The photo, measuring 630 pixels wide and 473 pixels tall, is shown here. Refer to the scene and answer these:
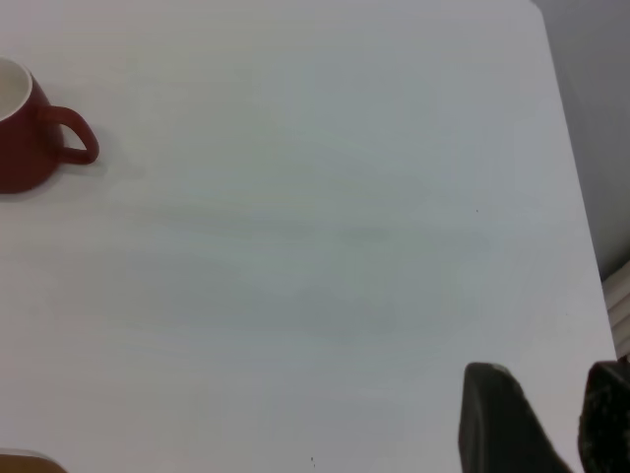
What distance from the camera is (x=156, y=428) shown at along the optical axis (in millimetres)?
444

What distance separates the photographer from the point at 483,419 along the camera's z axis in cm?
9.9

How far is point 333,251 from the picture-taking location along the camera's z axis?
1.749 feet

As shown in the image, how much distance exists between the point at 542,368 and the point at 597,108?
0.441m

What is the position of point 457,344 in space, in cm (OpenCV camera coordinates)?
(12.3, 8.6, 50.2)

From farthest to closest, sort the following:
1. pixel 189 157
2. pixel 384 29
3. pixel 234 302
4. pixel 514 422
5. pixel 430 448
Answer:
pixel 384 29 → pixel 189 157 → pixel 234 302 → pixel 430 448 → pixel 514 422

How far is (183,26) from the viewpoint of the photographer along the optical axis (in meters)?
0.648

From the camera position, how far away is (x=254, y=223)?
539 mm

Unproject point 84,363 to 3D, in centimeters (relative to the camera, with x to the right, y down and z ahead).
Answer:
(-17.3, 9.3, 46.2)

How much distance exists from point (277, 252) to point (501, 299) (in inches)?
7.91

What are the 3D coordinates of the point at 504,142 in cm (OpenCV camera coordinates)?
(19.9, -10.2, 61.6)

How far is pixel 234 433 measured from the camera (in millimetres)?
448

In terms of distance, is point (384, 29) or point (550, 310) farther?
point (384, 29)

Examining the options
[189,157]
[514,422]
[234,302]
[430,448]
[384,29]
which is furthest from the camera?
[384,29]

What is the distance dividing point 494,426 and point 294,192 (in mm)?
472

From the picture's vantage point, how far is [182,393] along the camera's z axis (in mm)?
458

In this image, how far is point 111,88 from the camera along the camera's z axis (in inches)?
23.45

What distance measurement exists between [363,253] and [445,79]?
241 millimetres

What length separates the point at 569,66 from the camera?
75.1cm

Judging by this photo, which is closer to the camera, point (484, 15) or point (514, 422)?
point (514, 422)

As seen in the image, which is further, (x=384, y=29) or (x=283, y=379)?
(x=384, y=29)

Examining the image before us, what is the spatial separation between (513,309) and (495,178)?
14.0cm

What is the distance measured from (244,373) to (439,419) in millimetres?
156
